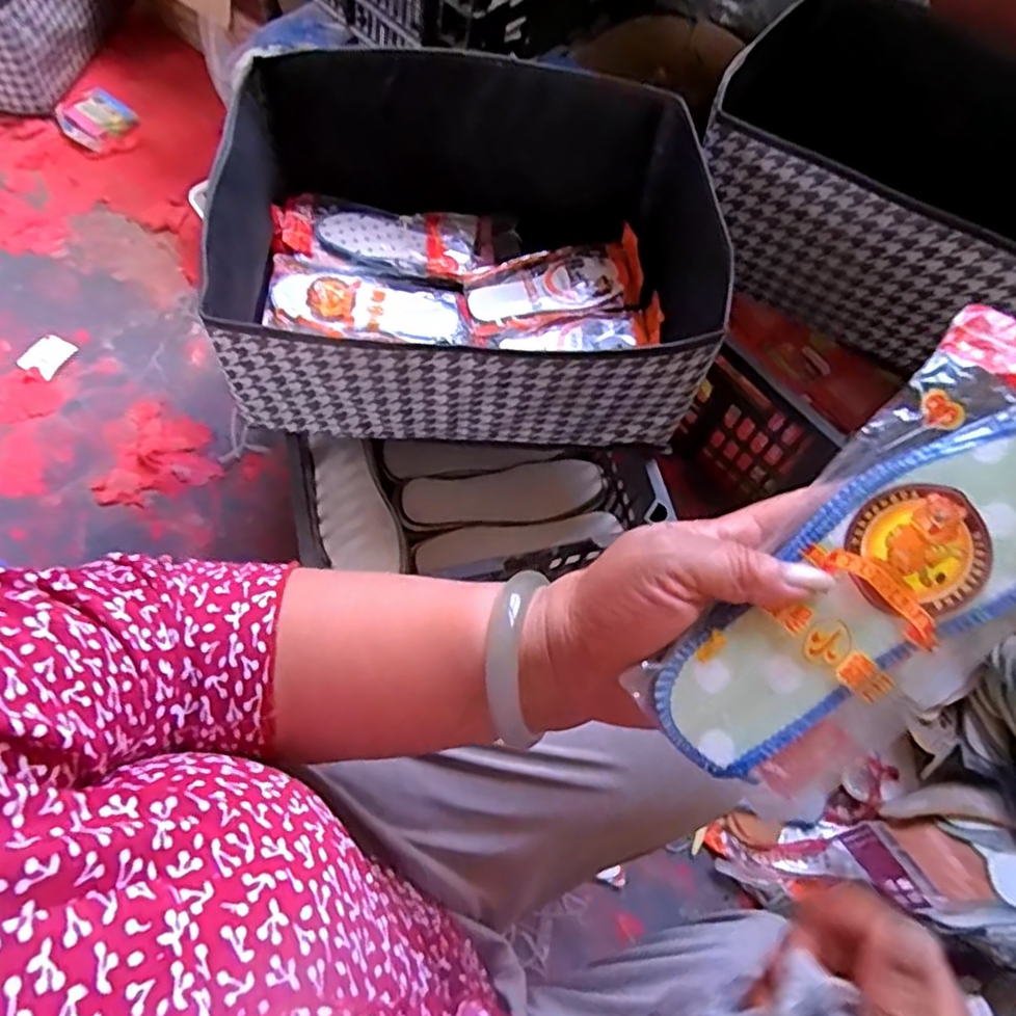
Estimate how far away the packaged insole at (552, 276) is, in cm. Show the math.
Edge pixels: (463, 299), (640, 264)
True span: about 19.4 cm
Span in the image = sqrt((640 - 463)^2 + (299 - 264)^2) = 180 px
Focal length: about 700 px
Depth = focal length * true span / span in the image = 700 * 19.4 / 180 = 75.4 cm
